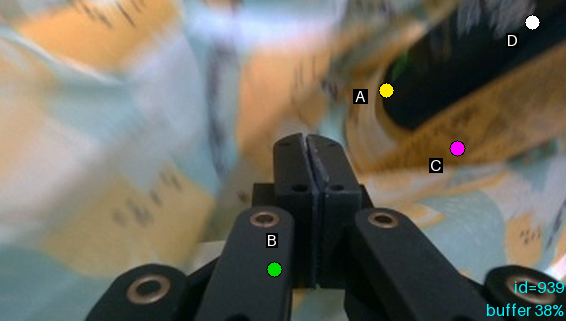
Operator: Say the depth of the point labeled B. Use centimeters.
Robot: 6.1 centimeters.
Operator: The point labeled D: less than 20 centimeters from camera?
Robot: Yes.
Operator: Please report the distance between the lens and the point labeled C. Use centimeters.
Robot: 11.0 centimeters.
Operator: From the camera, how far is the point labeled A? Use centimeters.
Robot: 12.5 centimeters.
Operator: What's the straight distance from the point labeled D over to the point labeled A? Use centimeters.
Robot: 5.1 centimeters.
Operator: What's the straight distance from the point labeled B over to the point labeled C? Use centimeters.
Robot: 7.8 centimeters.
